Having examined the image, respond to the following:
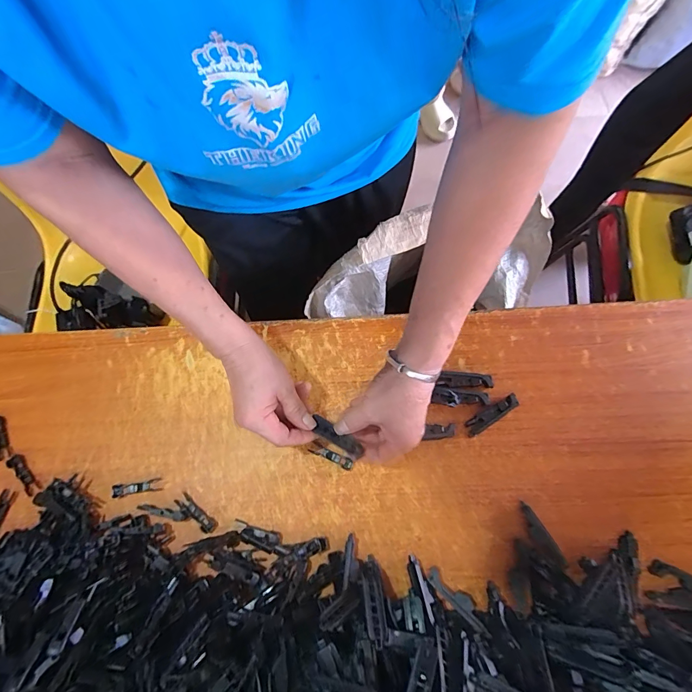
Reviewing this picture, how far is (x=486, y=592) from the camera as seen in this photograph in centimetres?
40.2

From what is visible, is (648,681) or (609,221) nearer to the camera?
(648,681)

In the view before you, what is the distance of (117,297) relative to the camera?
2.201 feet

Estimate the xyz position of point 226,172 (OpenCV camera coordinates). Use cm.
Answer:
(-9.6, -13.9, 30.3)

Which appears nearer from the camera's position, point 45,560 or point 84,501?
point 45,560

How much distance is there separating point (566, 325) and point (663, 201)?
0.48m

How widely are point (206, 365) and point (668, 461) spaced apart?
57.9 centimetres

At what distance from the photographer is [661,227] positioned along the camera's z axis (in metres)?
0.74

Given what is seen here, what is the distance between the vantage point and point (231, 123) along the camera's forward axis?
244 millimetres

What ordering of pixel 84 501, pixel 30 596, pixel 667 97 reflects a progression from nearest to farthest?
pixel 30 596
pixel 84 501
pixel 667 97

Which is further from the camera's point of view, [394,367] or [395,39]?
[394,367]

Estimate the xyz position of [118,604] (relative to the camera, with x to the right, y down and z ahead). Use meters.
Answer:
(-0.227, 0.259, 0.378)

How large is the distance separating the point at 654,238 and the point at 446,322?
70.4 centimetres

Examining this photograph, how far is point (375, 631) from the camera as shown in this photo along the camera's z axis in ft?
1.14

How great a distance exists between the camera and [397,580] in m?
0.41

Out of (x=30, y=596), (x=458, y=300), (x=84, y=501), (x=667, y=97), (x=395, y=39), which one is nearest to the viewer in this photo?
(x=395, y=39)

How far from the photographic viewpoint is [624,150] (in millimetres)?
895

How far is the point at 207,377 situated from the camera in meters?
0.49

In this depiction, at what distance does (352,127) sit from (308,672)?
466 millimetres

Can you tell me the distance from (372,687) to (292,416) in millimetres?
245

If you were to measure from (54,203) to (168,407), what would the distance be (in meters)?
0.26

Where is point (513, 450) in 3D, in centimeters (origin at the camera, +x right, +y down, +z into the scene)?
(20.0, 12.5, 45.2)

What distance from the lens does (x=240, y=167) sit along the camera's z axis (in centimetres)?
29.6
